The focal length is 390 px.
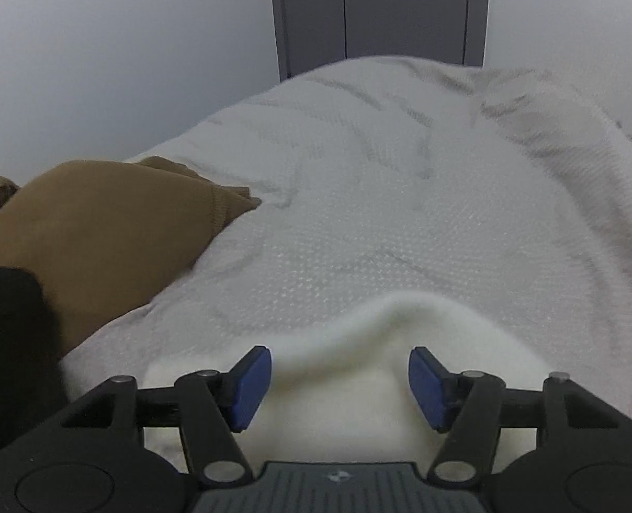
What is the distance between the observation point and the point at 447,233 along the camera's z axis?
345 millimetres

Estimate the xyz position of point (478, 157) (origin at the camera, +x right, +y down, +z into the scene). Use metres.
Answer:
(0.203, -0.126, 0.448)

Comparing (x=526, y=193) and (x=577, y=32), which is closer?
(x=526, y=193)

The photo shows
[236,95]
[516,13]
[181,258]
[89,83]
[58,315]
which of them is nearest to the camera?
[58,315]

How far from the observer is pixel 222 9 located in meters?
1.40

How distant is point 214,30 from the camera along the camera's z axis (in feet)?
4.70

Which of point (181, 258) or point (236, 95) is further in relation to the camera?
point (236, 95)

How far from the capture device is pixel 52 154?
1.19 m

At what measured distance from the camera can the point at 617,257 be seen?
11.61 inches

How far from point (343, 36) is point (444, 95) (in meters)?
1.06

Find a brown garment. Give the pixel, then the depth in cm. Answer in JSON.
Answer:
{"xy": [96, 239], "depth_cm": 29.1}

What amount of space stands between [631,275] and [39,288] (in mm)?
512

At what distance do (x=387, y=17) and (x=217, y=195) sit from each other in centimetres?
125.7

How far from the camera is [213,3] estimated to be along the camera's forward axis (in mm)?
1359

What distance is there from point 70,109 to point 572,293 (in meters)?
1.56

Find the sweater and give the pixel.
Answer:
(394, 333)

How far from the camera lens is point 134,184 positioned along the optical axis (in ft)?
1.08

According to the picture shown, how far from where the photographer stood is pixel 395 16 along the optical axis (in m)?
1.21

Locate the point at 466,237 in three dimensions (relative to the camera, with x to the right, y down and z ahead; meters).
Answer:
(0.138, -0.018, 0.340)
